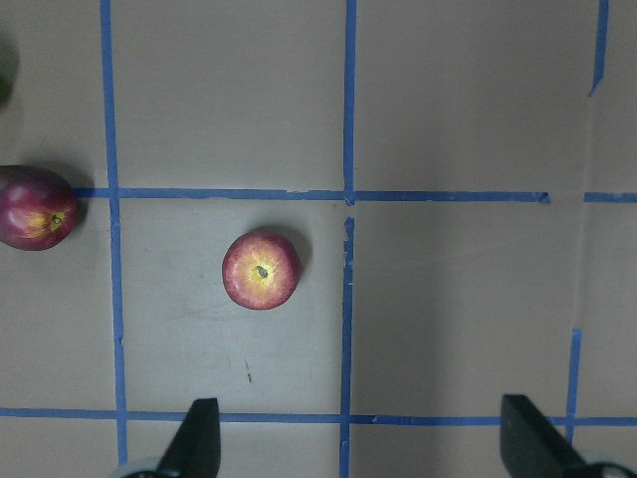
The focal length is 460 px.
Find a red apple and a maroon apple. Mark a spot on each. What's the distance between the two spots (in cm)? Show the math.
Red apple: pixel (261, 270), depth: about 42.1 cm
Maroon apple: pixel (34, 207), depth: about 41.6 cm
Difference in the image plane: about 21.3 cm
Depth difference = 42.1 - 41.6 = 0.5 cm
Distance = sqrt(difference in the image plane^2 + depth difference^2) = sqrt(21.3^2 + 0.5^2) = 21.3 cm
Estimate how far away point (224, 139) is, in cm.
46.3
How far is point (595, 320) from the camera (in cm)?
48.1
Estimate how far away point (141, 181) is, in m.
0.47
